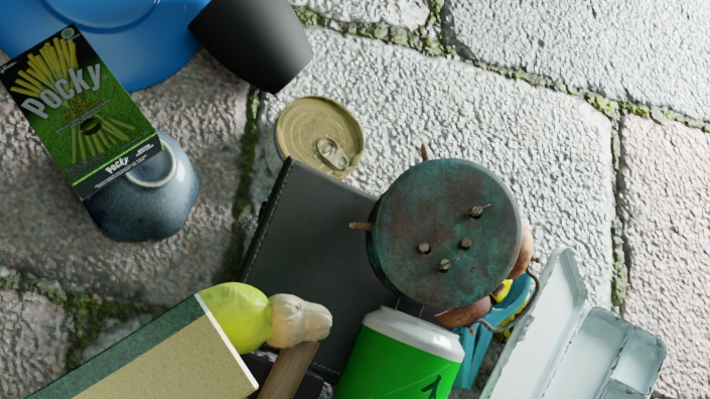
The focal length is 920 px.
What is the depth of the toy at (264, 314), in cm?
73.0
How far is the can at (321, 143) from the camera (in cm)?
85.9
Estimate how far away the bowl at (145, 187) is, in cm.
80.0
